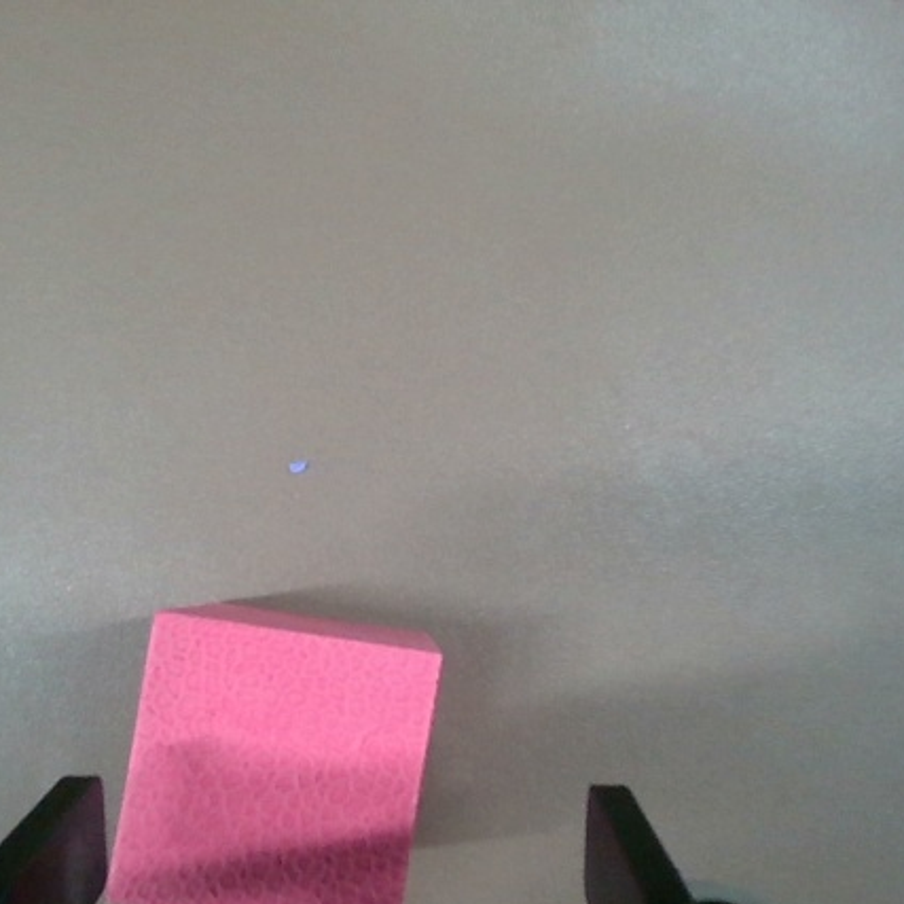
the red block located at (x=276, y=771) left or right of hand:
left
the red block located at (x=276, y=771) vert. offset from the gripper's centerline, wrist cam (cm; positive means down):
-1.1
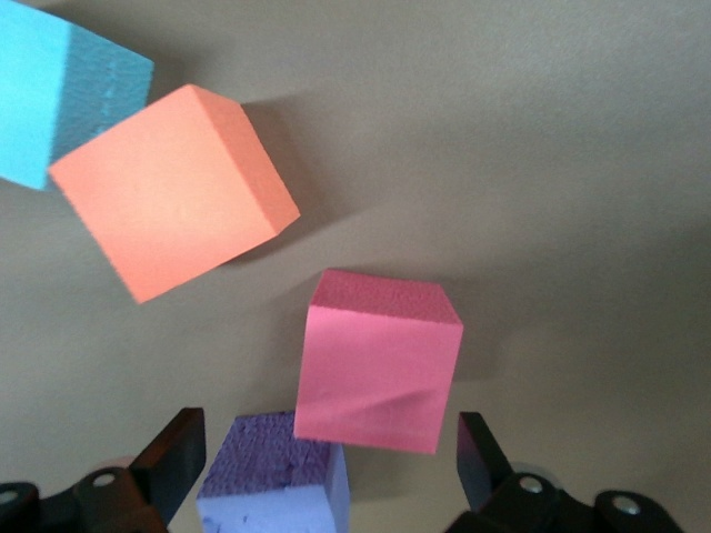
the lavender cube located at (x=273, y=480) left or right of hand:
left
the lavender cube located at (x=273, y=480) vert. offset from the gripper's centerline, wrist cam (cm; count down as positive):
3.3
